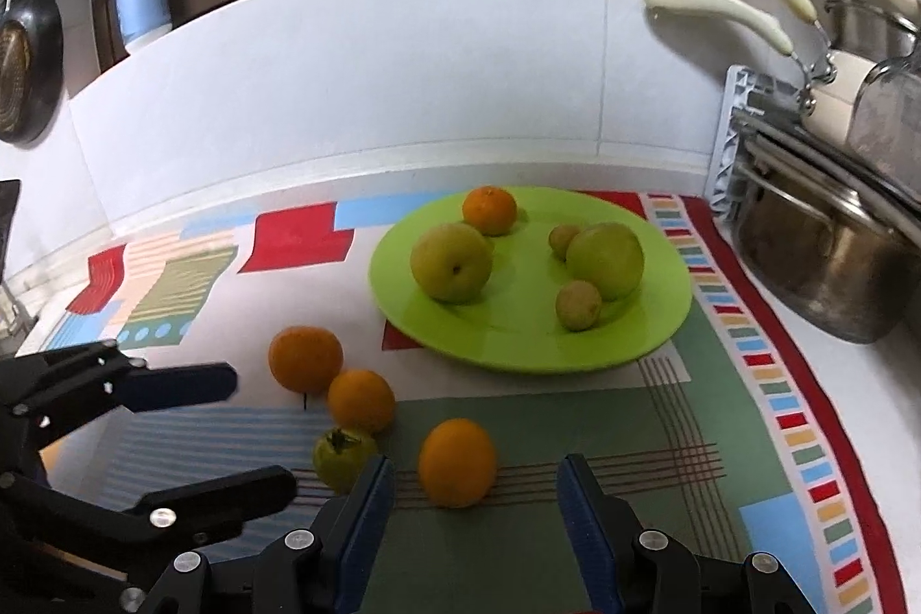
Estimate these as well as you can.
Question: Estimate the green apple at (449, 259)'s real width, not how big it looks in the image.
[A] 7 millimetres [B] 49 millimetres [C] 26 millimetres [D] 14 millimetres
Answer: [B] 49 millimetres

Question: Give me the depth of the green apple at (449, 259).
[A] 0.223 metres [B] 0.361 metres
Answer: [A] 0.223 metres

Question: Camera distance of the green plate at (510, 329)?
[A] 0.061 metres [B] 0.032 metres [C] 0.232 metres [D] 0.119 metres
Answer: [C] 0.232 metres

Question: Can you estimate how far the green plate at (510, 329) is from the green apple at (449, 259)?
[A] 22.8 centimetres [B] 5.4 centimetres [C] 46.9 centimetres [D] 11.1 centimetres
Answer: [B] 5.4 centimetres

